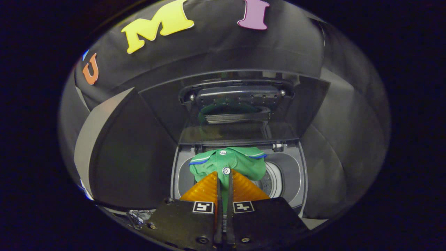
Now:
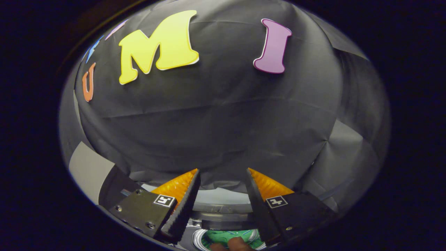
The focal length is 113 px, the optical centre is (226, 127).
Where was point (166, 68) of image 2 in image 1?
[169, 33]
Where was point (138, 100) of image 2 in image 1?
[146, 61]
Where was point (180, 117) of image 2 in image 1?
[183, 66]
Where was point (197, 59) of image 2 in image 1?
[193, 24]
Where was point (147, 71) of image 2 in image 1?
[153, 39]
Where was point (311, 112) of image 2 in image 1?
[297, 59]
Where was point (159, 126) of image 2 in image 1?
[165, 77]
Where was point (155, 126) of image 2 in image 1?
[162, 78]
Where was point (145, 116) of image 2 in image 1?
[153, 72]
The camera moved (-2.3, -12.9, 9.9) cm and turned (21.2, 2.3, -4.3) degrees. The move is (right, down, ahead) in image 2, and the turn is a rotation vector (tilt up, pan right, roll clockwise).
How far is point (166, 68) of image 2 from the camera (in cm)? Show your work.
Same point in image 1: (169, 33)
Lens distortion: too large to triangulate
Depth ~ 27.1 cm
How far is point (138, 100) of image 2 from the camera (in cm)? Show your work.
Same point in image 1: (146, 61)
Lens distortion: too large to triangulate
Depth ~ 34.0 cm
